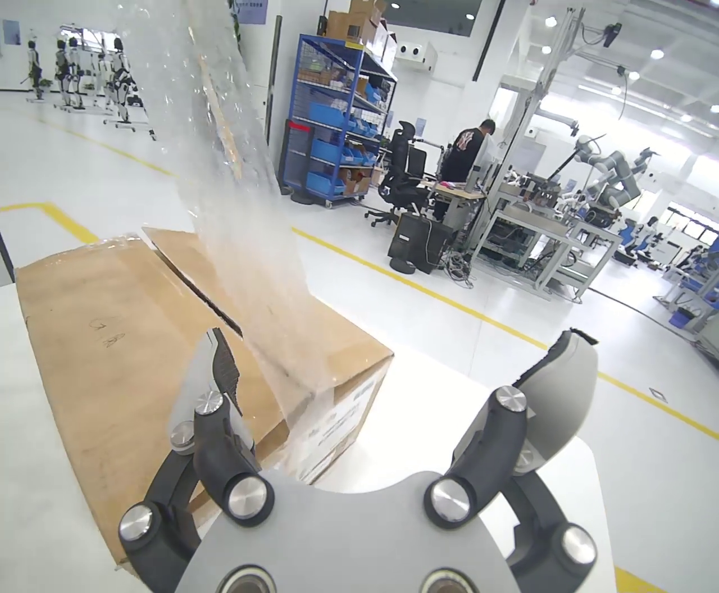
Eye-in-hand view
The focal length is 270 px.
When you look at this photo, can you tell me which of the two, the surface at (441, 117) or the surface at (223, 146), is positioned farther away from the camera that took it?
surface at (441, 117)
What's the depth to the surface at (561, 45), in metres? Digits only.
1.96
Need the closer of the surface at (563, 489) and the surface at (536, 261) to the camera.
surface at (563, 489)
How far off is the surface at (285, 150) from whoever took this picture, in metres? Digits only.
3.15
